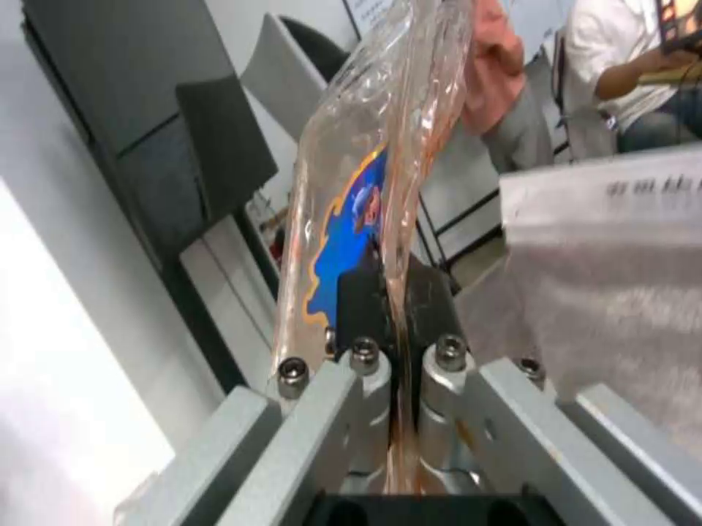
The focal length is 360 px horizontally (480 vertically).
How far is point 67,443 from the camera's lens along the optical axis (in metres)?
0.735

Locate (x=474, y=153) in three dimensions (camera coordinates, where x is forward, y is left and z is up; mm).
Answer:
(2939, -991, 676)

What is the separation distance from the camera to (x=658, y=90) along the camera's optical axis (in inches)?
57.28

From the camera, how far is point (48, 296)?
0.658m

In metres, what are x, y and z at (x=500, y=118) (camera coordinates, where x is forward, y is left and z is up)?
(1.821, -0.749, 0.551)

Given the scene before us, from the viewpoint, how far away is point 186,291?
76.3cm

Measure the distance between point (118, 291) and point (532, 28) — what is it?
3012 millimetres

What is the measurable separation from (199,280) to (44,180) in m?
0.398

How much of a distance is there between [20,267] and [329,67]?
119.3cm

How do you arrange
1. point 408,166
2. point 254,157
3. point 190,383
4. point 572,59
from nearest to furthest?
point 408,166
point 190,383
point 254,157
point 572,59

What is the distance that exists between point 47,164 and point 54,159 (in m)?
0.019

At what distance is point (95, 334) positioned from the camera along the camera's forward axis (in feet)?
2.221

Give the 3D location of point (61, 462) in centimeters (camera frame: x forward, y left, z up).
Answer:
(74.6, 61.6, -31.7)

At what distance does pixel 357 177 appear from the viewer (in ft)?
0.448

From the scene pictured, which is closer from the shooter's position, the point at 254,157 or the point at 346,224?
the point at 346,224

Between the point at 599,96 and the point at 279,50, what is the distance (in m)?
1.456

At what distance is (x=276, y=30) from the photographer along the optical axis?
1.351m

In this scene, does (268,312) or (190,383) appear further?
(268,312)

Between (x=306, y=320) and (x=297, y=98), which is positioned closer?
(x=306, y=320)

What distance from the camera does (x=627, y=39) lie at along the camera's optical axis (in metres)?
1.608

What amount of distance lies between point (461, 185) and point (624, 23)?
146.2cm

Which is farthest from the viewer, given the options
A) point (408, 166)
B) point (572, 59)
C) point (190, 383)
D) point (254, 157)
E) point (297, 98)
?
point (572, 59)

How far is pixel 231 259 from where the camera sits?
1.195 metres
